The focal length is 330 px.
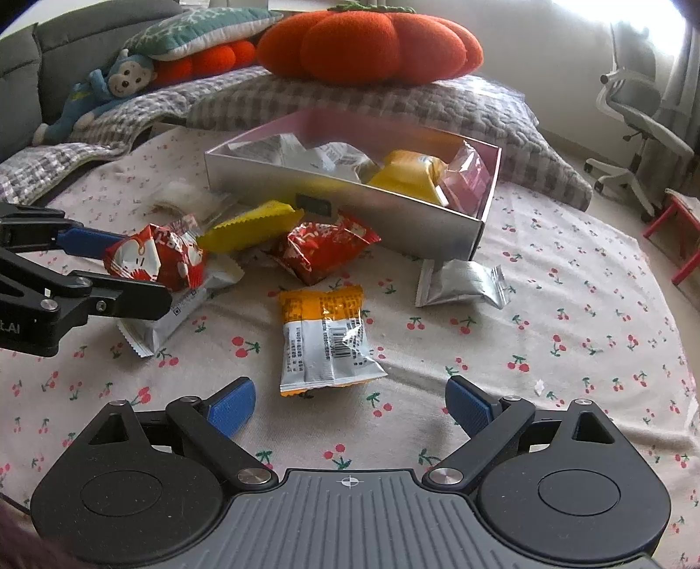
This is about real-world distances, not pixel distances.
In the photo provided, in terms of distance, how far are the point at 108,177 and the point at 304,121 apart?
29.9 centimetres

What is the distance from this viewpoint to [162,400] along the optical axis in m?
0.147

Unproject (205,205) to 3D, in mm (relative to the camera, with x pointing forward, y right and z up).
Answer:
(260, -129, 86)

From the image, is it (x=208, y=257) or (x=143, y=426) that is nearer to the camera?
(x=143, y=426)

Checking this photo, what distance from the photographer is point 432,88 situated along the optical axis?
0.409 m

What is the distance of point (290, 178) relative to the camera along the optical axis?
239mm

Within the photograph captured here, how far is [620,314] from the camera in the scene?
8.26 inches

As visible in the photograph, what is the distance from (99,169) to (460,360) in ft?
1.752

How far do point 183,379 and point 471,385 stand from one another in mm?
143

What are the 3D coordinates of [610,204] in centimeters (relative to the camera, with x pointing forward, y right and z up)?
(116.8, 126.2, 47.5)

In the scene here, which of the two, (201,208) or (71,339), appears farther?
(201,208)

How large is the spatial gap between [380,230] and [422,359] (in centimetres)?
10.3

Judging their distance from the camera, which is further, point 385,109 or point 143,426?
point 385,109

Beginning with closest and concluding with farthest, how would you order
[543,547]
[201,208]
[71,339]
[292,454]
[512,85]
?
[543,547]
[292,454]
[71,339]
[201,208]
[512,85]

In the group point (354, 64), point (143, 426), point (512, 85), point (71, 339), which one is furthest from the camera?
point (512, 85)

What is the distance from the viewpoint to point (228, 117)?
42.8 cm

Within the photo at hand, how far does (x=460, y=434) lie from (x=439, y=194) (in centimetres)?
17.2

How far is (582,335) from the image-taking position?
19.2 cm

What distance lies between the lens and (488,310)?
0.204 m

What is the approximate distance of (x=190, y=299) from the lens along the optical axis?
18.2 cm

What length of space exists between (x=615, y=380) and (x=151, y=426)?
0.255 metres

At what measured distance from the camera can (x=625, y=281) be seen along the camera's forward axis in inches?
9.45

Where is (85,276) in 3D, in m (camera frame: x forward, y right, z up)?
(0.104, -0.112, 0.011)
